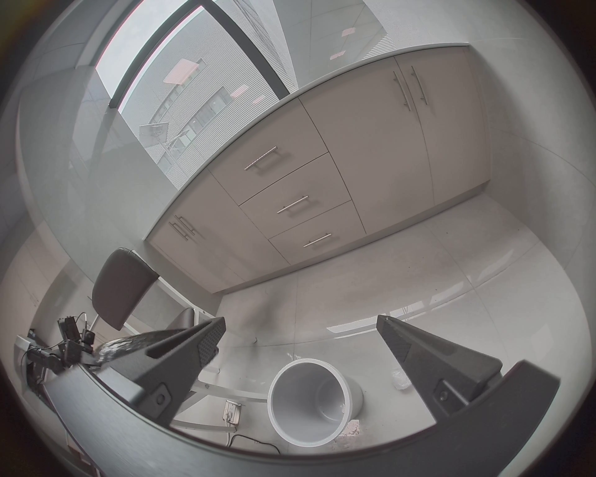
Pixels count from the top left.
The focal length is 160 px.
how much further is the surface at 311,351 than the surface at 426,289 from the cam
=> 86 mm
Which is nearer to us in this shot, the surface at 182,220 or the surface at 354,364?
=> the surface at 354,364
Quick one: depth of the surface at 249,155?
=> 554 mm
Depth to the surface at 277,129, please.
=> 493 mm
How far is the surface at 426,289 to the surface at 354,364?
=> 407 mm
the depth at the surface at 424,116?
=> 401 mm
What's the as-the-crow-flies distance from the surface at 311,351 to the surface at 277,129?
=> 886 mm
